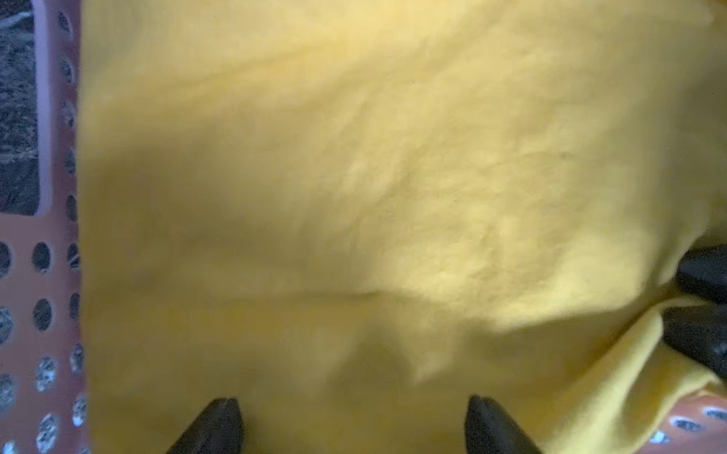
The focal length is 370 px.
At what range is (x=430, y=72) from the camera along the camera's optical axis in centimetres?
12.5

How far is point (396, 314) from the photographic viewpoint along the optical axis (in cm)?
12.0

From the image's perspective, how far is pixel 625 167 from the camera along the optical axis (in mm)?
137

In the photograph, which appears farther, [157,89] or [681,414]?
[681,414]

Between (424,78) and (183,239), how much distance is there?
0.09 m

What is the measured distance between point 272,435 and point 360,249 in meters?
0.06

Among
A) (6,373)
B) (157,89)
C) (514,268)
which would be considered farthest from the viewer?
(514,268)

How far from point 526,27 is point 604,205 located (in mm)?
67

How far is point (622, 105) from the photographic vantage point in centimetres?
14.0

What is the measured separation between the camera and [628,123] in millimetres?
140

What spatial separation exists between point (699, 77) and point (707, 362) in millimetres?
100

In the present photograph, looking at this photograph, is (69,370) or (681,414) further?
(681,414)

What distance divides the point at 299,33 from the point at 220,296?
8.0 centimetres

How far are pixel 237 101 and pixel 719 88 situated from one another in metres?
0.18

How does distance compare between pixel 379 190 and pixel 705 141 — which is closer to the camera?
pixel 379 190

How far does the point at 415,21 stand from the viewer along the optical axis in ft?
0.40

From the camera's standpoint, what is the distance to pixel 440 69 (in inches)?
4.94

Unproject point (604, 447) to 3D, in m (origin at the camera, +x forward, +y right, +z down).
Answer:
(0.115, 0.072, 0.061)

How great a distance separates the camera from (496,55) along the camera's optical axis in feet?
0.43

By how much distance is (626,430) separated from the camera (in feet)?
0.39

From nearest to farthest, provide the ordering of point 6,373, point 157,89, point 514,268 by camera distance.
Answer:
point 6,373 < point 157,89 < point 514,268

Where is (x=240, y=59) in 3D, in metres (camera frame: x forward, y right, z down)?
(0.107, -0.037, -0.047)

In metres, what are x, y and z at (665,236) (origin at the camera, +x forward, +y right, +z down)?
(0.137, 0.109, 0.003)
